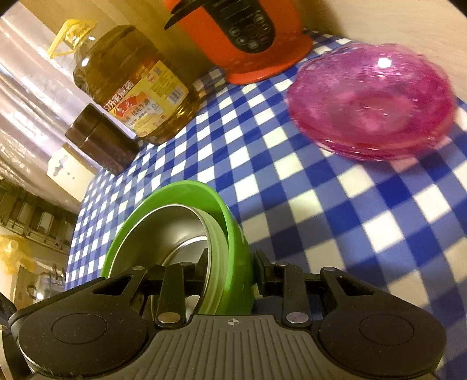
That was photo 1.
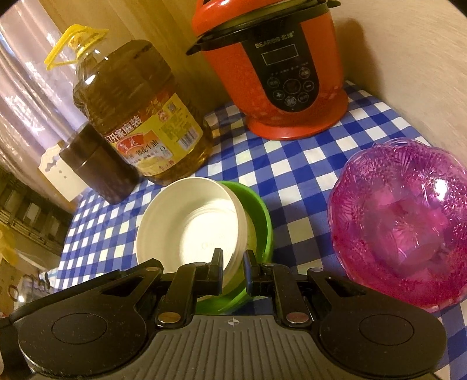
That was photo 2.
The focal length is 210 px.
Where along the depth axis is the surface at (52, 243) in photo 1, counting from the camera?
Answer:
156.2 cm
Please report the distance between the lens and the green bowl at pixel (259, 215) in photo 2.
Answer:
18.6 cm
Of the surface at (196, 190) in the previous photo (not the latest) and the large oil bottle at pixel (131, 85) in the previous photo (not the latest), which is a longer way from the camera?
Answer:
The large oil bottle at pixel (131, 85) in the previous photo (not the latest)
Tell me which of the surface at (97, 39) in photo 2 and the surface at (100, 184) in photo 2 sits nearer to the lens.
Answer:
The surface at (97, 39) in photo 2
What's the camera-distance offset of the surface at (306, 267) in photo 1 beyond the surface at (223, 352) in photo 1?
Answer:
12.4 cm
